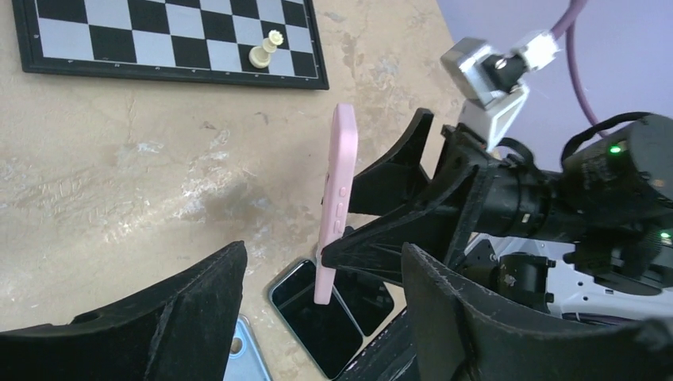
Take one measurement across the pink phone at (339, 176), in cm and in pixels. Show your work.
Physical size ≈ 15.2 cm
Opposite edges: (324, 304), (348, 104)
Apparent size = √((348 − 324)² + (304 − 104)²) = 201 px
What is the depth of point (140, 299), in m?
0.09
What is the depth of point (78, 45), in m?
0.31
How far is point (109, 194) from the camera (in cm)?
32.5
